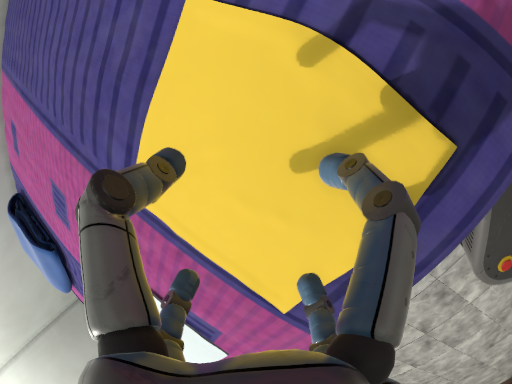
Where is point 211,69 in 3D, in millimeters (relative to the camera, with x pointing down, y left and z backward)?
(-98, 35, -172)

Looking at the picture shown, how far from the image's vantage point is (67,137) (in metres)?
0.32

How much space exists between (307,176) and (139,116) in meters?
0.18

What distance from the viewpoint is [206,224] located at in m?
0.24

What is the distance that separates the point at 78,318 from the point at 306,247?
2.30 m

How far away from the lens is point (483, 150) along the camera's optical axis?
0.380 feet

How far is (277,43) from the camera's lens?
14.5cm

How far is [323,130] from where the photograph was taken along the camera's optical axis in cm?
15.9

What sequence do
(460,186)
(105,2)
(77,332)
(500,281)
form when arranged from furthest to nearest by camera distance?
(77,332)
(500,281)
(105,2)
(460,186)

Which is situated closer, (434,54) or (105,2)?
(434,54)

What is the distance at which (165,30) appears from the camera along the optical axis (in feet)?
0.57

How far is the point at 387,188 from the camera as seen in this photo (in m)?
0.06

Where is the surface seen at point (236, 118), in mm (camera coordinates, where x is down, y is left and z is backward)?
(-58, 15, -182)

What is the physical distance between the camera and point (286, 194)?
7.58 inches

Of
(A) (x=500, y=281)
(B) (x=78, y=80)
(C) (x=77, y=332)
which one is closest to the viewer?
(B) (x=78, y=80)

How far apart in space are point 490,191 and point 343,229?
131mm

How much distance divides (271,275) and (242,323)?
0.13 metres

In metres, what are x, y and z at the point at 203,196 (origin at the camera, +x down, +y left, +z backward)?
(0.004, 0.051, -0.229)

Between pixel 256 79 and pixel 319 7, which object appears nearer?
pixel 319 7

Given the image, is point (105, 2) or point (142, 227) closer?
point (105, 2)

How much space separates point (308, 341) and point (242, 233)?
18.4cm

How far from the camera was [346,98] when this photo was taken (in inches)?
5.66

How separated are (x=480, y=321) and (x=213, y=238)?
1.24 m
